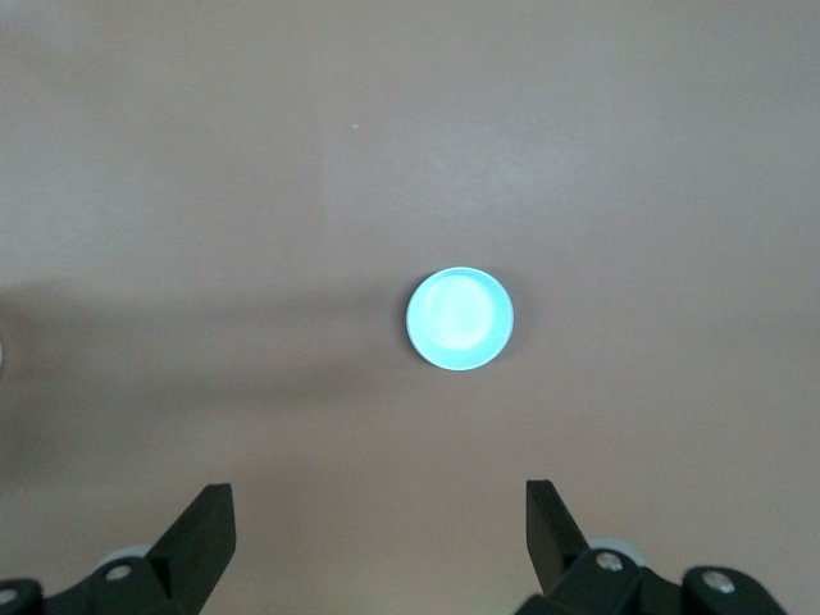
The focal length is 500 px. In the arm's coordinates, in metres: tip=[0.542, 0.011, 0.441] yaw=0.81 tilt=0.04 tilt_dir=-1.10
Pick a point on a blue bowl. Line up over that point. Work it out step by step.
Blue bowl: at (459, 310)
Where the gripper would land: (405, 302)
Error right in the picture ≈ 0.066 m
Error up in the picture ≈ -0.009 m
Picture right, in the arm's axes = (cos(yaw), sin(yaw)) = (cos(0.81), sin(0.81)) = (0.689, 0.724)
Picture up, in the arm's axes = (-sin(yaw), cos(yaw)) = (-0.724, 0.689)
Move = error right * picture right + error up * picture up = 0.066 * (0.689, 0.724) + (-0.009) * (-0.724, 0.689) = (0.052, 0.042) m
New position = tip + move = (0.542, 0.011) + (0.052, 0.042) = (0.594, 0.053) m
Distance to move = sqrt(0.052^2 + 0.042^2) = 0.067 m
Already lined up (within 0.02 m)? 0.067 >= 0.02, so no
